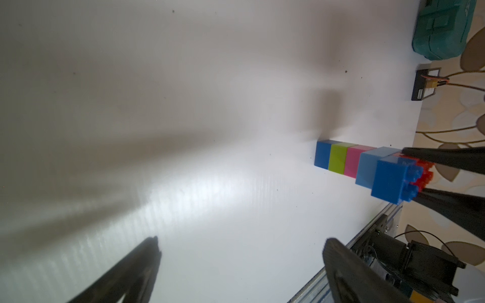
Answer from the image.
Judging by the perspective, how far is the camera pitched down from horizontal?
53 deg
